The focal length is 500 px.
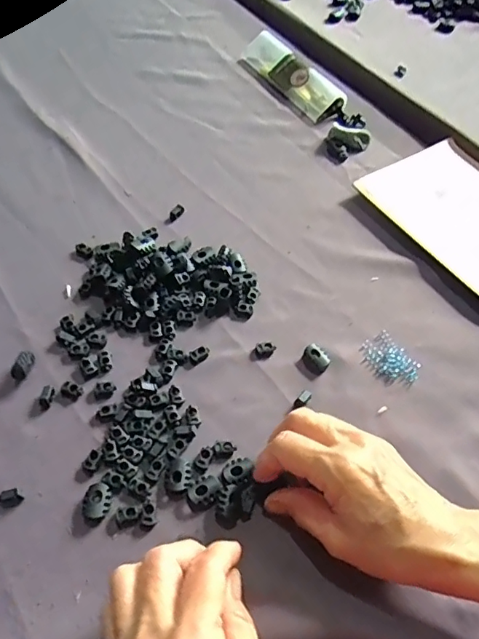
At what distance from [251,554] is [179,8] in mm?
723

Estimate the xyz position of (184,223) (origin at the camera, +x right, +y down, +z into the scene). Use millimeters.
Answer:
(-51, -89, 468)

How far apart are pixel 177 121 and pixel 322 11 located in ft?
1.054

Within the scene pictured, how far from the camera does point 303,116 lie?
1.917ft

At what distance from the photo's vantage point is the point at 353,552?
0.899 ft

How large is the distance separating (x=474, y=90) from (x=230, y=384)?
1.589 feet

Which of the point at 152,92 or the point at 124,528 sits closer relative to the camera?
the point at 124,528

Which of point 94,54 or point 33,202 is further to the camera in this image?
point 94,54

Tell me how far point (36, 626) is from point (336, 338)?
28.0 centimetres

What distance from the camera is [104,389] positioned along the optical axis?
14.32 inches

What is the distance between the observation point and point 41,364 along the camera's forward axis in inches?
14.78

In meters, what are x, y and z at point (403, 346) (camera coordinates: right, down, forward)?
(0.134, 0.022, 0.413)

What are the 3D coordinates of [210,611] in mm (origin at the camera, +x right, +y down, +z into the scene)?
(-13, 134, 231)

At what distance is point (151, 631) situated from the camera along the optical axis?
0.752 ft

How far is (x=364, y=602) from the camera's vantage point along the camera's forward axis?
0.937 ft

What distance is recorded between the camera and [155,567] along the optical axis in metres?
0.252

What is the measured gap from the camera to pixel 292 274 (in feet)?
1.457

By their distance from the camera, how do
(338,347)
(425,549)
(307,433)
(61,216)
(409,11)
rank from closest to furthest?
(425,549), (307,433), (338,347), (61,216), (409,11)

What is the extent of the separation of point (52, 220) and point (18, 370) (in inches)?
6.47

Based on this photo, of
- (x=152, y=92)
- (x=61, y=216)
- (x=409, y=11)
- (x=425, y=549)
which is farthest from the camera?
(x=409, y=11)

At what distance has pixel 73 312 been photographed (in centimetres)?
40.4

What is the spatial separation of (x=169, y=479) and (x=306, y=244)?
245 millimetres

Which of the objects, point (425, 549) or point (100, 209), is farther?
point (100, 209)
